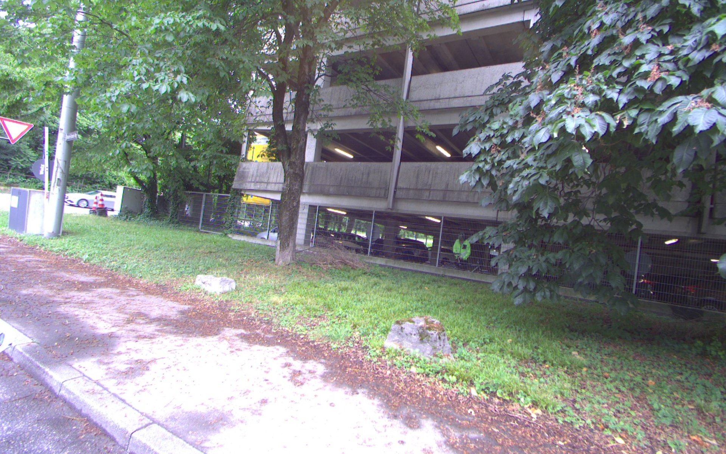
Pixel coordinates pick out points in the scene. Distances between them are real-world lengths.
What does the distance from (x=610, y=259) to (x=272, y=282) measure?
5.58 metres

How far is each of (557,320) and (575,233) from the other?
193 centimetres

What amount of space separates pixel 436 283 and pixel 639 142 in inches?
253

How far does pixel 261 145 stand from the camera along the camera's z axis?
3005cm

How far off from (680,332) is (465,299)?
3.42 meters

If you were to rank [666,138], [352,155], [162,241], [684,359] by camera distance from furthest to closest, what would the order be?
[352,155] > [162,241] > [684,359] > [666,138]

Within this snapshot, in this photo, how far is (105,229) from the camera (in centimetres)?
1324

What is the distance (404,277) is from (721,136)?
7.45 m

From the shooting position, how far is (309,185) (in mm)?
14468

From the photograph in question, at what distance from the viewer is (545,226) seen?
526 cm

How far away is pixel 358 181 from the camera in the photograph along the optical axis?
13.3 m

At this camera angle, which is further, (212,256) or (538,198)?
(212,256)

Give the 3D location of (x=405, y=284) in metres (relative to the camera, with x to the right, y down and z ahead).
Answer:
(0.88, 0.97, 8.02)

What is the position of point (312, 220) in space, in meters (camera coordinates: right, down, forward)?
(-2.08, -0.63, 14.85)

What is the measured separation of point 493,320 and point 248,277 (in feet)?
15.5

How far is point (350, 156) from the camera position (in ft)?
63.0

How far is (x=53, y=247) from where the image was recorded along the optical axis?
9027mm

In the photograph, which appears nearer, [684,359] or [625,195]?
[625,195]

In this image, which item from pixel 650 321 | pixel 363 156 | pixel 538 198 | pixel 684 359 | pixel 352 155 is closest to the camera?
pixel 538 198

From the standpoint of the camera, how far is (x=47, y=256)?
26.7ft

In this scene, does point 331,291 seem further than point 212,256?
No

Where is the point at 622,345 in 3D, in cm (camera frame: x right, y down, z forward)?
(358, 144, 518)

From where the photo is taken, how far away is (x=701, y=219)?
8.37 metres
